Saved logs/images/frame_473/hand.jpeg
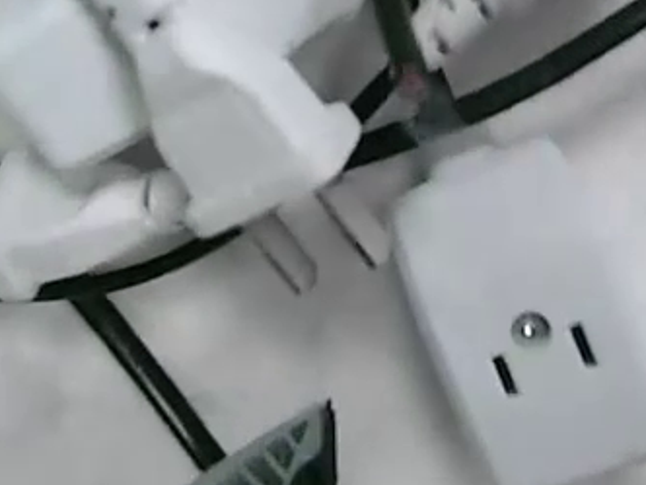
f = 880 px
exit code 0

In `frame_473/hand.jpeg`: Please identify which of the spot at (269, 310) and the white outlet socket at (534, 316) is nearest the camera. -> white outlet socket at (534, 316)
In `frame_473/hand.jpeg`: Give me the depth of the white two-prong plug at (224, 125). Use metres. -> 0.112
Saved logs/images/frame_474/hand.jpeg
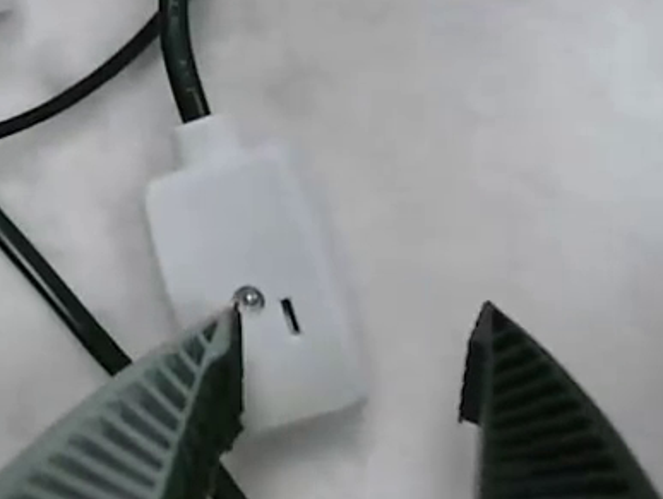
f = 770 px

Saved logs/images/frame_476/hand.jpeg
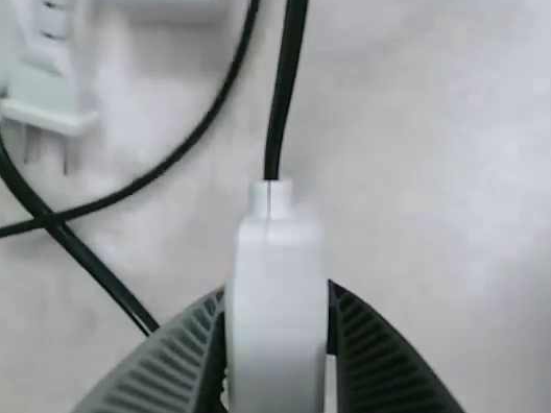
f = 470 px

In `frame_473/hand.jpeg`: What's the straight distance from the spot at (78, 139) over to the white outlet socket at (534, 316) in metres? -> 0.070
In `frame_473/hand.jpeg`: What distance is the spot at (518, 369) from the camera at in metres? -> 0.131
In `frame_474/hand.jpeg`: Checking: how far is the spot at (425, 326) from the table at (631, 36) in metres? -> 0.067
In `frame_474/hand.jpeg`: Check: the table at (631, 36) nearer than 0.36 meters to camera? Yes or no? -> yes
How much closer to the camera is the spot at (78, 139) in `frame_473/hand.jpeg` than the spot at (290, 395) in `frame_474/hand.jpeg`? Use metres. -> 0.025
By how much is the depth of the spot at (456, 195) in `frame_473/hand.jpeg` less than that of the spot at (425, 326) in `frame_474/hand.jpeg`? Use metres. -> 0.026
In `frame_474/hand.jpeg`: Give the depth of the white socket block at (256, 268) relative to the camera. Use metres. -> 0.146
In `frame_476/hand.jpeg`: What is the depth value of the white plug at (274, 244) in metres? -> 0.108
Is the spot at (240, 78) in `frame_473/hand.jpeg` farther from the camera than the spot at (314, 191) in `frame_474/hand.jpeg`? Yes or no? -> no
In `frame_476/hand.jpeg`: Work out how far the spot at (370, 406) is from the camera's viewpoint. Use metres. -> 0.083
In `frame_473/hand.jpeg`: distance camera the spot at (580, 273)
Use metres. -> 0.127
